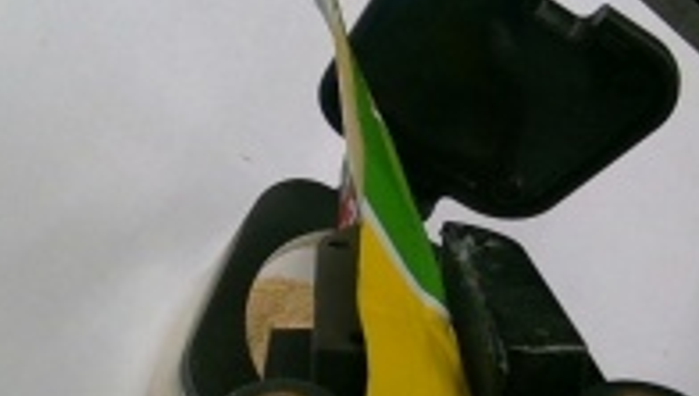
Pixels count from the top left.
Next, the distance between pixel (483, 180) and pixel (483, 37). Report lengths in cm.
It's about 4.8 cm.
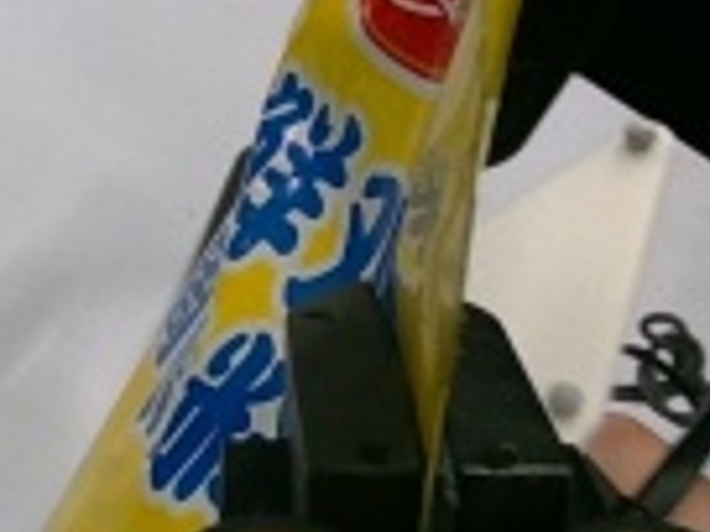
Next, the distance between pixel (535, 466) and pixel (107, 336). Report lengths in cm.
It's about 29.2 cm.
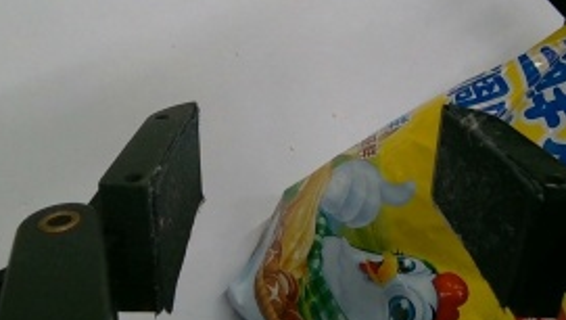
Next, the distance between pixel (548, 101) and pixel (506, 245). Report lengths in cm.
It's about 7.2 cm.
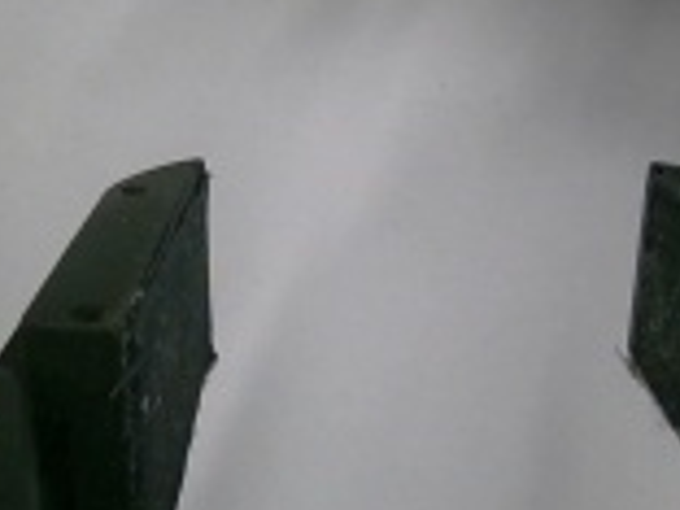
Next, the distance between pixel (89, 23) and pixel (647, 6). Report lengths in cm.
It's about 14.2 cm.
